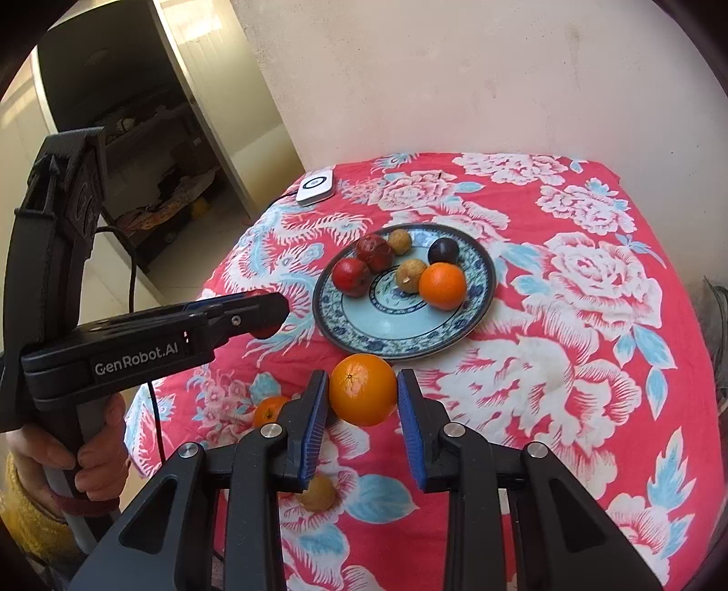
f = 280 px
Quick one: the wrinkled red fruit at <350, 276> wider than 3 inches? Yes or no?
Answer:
no
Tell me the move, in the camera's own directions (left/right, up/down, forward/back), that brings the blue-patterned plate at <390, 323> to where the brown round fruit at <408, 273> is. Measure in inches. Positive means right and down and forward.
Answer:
0.5, -1.4, -0.1
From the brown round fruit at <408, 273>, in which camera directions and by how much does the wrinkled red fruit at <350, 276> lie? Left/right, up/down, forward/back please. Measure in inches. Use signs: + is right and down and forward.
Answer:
-1.7, 0.0, 0.5
